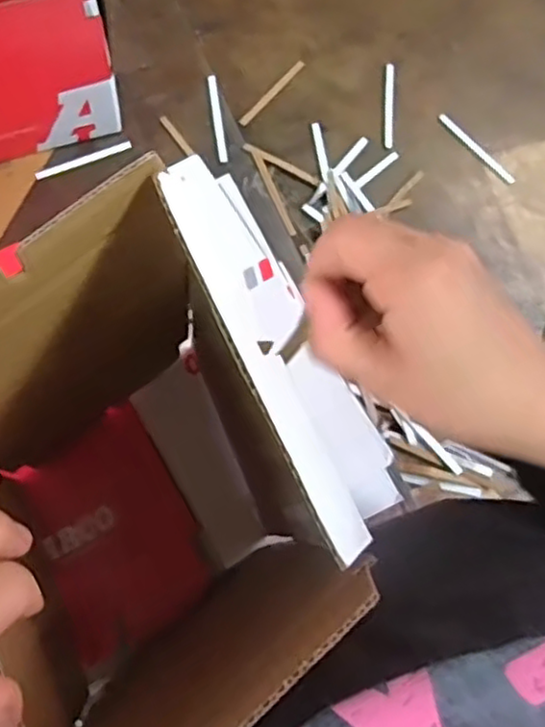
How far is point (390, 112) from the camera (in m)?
0.652
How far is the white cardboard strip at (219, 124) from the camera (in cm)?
65.4
